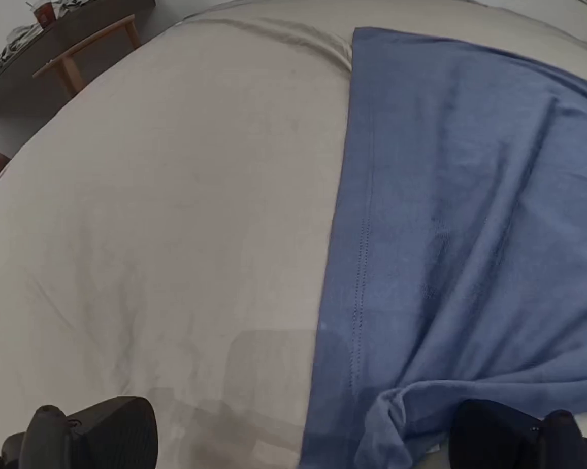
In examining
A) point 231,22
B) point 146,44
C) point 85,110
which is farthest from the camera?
point 146,44

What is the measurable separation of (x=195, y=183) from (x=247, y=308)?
0.336ft

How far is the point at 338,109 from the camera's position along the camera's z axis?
22.0 centimetres

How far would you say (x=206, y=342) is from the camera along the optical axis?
11.8 centimetres

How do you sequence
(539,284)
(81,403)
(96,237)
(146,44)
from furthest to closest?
(146,44) → (96,237) → (539,284) → (81,403)

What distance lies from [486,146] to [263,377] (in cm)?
20.3

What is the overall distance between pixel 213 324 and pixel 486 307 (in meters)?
0.15

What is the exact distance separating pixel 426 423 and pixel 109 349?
0.16 m

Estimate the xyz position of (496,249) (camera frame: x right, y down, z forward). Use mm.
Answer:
(130, 7, 156)

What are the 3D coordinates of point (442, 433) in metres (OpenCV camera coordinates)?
(0.072, 0.094, 0.104)

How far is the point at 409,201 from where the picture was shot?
0.492 feet

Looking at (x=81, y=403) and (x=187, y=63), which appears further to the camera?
(x=187, y=63)

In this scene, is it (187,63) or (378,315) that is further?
(187,63)

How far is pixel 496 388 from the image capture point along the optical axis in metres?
0.11

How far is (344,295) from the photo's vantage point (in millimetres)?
123

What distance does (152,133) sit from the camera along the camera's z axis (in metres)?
0.25

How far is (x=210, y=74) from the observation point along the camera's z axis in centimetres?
32.9

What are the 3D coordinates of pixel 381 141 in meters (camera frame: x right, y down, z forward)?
(0.059, -0.064, 0.185)

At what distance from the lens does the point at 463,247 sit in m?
0.16

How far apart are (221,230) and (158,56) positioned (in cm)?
56.5

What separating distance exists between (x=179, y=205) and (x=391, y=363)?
15.6cm

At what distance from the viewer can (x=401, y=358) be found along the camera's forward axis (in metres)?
0.13
